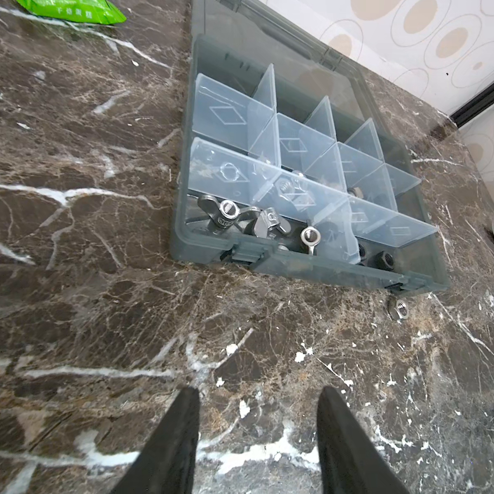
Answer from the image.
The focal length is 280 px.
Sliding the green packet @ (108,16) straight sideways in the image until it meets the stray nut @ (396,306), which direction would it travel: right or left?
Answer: right
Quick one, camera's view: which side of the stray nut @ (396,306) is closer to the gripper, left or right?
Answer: left
